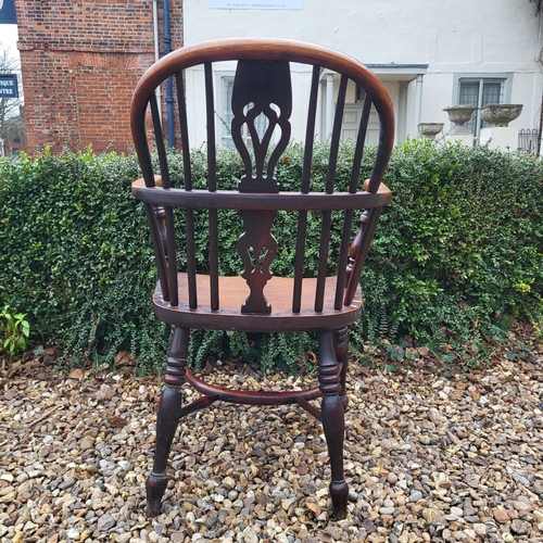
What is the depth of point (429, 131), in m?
7.082
